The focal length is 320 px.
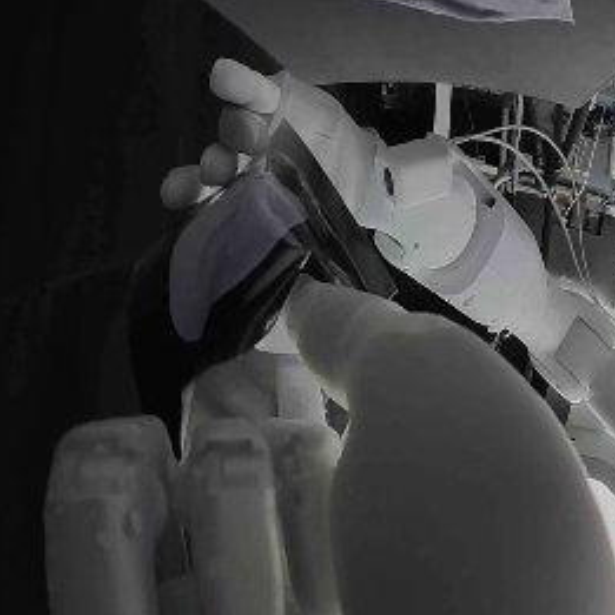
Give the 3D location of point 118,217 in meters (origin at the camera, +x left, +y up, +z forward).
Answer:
(0.405, 0.167, 0.631)

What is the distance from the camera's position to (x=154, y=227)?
72.9 centimetres

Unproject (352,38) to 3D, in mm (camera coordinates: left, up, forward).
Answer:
(-60, 364, 476)

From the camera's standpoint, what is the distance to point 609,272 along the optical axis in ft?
3.644

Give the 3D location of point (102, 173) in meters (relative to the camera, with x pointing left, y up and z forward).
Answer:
(0.417, 0.233, 0.578)

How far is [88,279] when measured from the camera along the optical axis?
570mm

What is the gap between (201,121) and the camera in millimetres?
843

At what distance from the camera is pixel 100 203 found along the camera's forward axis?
0.581m

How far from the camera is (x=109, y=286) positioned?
619 mm

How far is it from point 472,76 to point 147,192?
27.78 inches

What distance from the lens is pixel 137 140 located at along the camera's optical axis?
654mm

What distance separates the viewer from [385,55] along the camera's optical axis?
20.09 inches

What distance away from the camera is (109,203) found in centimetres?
60.4
